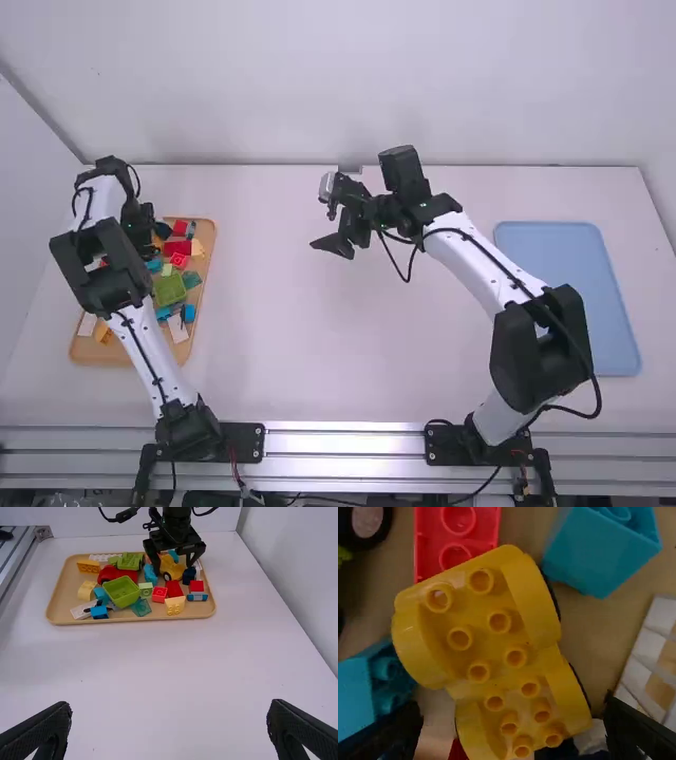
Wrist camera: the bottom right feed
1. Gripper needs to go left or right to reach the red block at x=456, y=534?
left
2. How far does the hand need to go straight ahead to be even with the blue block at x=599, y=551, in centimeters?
about 1.4 centimeters
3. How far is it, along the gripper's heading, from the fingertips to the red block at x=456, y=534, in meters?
about 0.019 meters
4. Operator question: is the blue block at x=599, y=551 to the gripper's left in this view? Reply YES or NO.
NO
